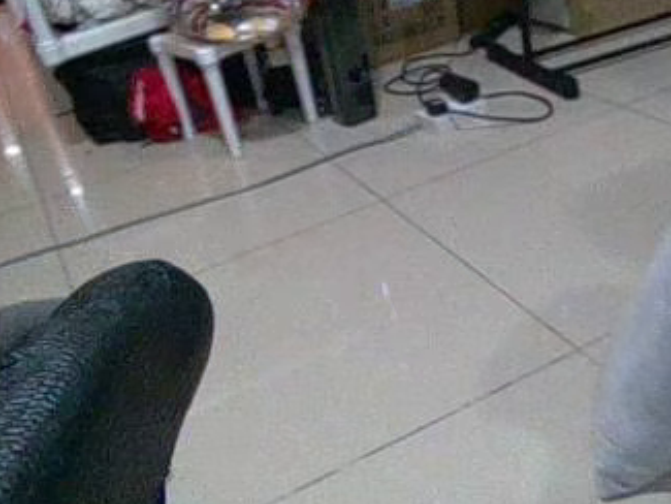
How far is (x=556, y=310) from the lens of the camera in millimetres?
1135

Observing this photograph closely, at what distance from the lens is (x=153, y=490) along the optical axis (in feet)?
0.264

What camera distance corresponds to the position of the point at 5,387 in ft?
0.230

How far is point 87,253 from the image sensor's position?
61.52 inches

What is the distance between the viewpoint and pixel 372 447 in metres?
0.993

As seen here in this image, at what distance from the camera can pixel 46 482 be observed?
0.065 meters
